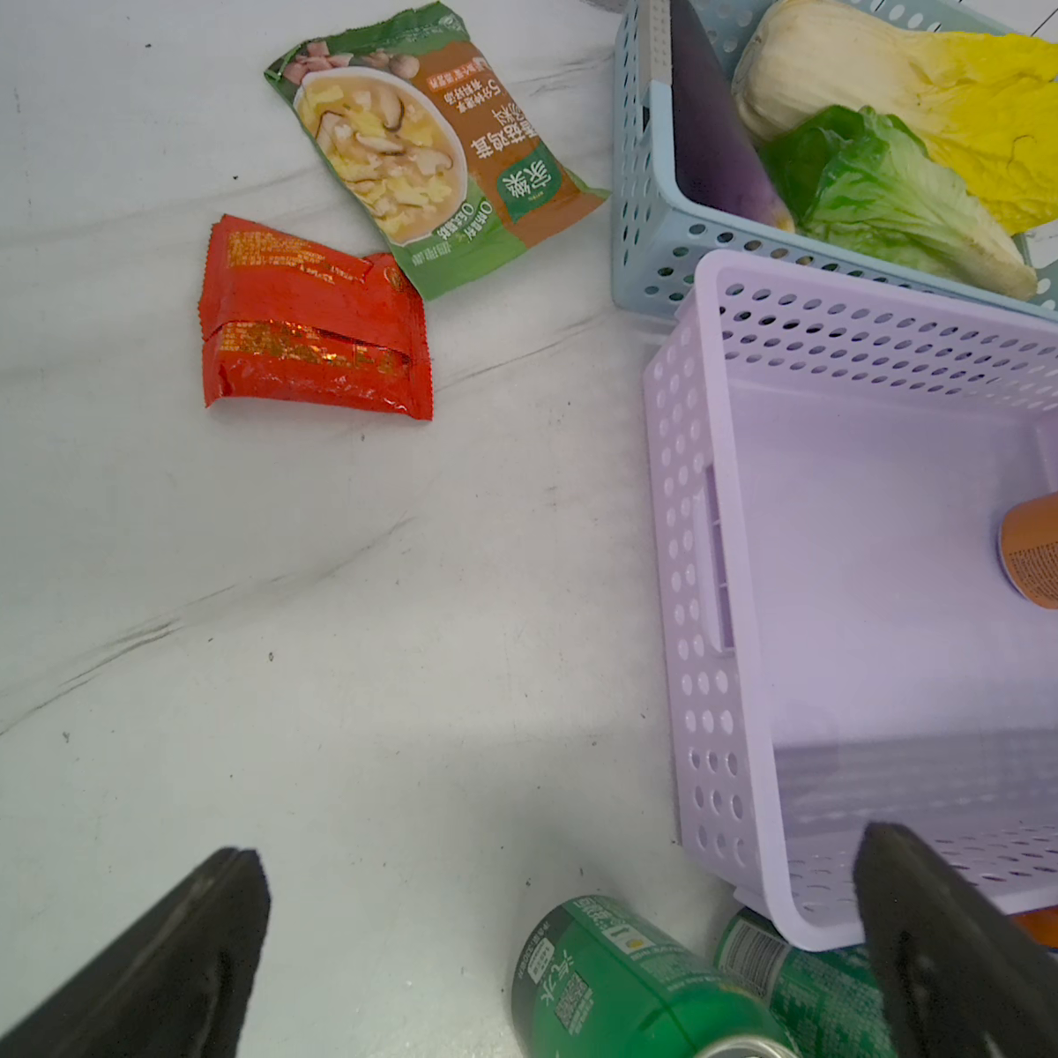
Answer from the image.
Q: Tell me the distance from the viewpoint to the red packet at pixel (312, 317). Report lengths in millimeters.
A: ~259 millimeters
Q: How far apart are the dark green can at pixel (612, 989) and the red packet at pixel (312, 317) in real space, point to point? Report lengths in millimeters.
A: ~262 millimeters
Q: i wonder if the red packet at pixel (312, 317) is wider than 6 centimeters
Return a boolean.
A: true
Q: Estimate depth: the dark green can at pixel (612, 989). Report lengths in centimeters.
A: ~18 centimeters
